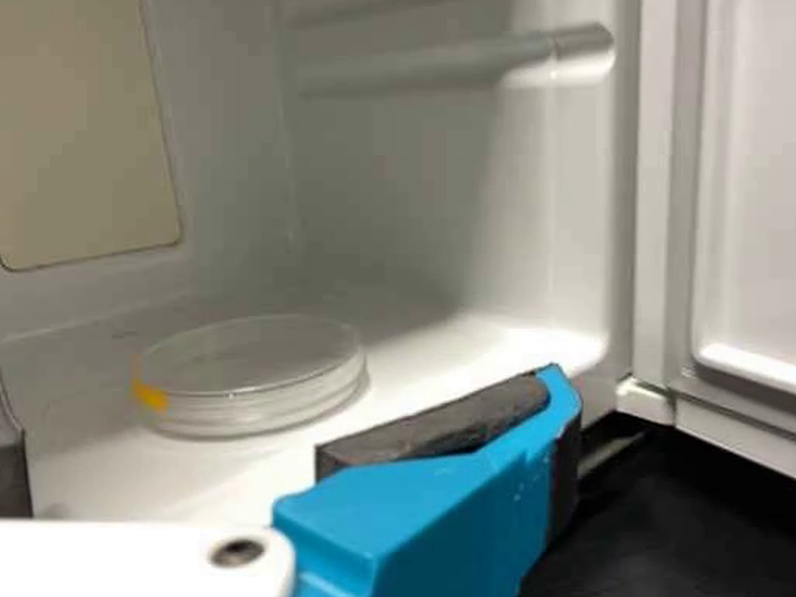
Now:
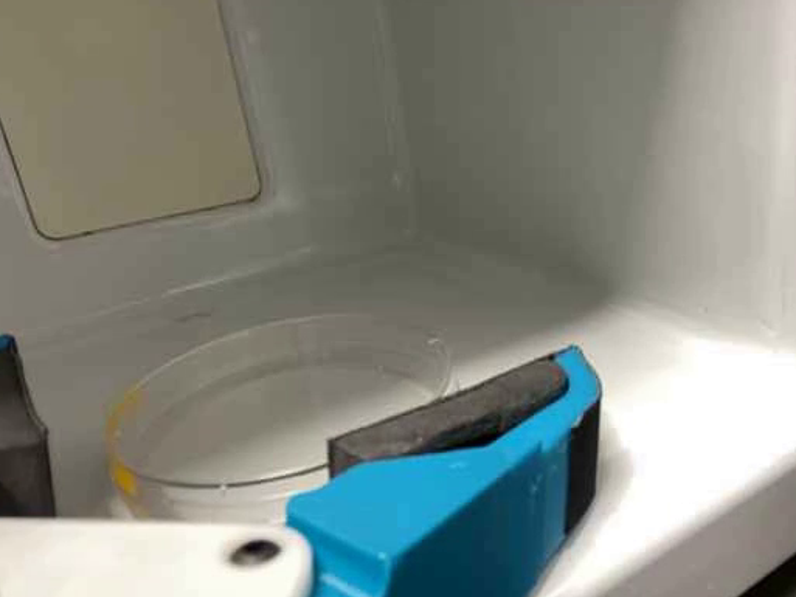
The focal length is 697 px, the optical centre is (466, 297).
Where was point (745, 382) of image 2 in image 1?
[535, 346]
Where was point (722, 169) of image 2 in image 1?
[520, 227]
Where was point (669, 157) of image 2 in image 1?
[492, 221]
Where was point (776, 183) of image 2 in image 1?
[548, 233]
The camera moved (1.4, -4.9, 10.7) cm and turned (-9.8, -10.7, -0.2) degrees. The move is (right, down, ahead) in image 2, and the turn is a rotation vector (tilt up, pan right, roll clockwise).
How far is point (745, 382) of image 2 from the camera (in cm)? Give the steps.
Match in image 1: (535, 346)
Lens distortion: small
Corrected for the turn = (535, 346) rotated by (9.8, 10.7, 0.2) degrees = (671, 226)
Shift in y = 226 - 382 = -156 px
Pixels from centre = 226 - 297 = -71 px
Depth = (focal length * move down - pixels from centre * move ahead) / shift = (697 * (-4.9) - (-71) * 10.7) / (-156) = (-3415.3 - (-759.7)) / (-156) = -2655.6 / (-156) = 17.0 cm
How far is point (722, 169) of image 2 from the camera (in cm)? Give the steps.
Match in image 1: (520, 227)
Lens distortion: small
Corrected for the turn = (520, 227) rotated by (9.8, 10.7, 0.2) degrees = (659, 99)
Shift in y = 99 - 169 = -70 px
Pixels from centre = 99 - 297 = -198 px
Depth = (focal length * move down - pixels from centre * move ahead) / shift = (697 * (-4.9) - (-198) * 10.7) / (-70) = (-3415.3 - (-2118.6)) / (-70) = -1296.7 / (-70) = 18.5 cm
